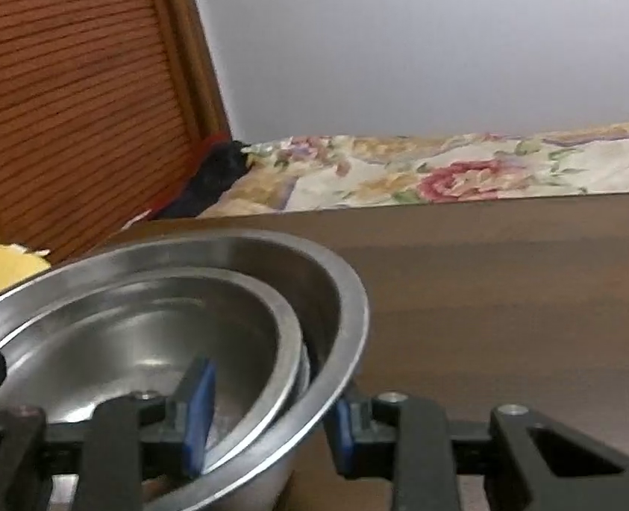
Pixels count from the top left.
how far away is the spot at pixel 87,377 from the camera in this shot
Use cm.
19.4 centimetres
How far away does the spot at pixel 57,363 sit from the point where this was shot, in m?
0.193 metres
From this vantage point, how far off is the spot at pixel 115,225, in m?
1.201 metres
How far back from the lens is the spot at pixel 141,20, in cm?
126.1 centimetres
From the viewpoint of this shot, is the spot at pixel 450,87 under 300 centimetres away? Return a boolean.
true
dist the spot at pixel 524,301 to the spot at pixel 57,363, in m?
0.251 metres
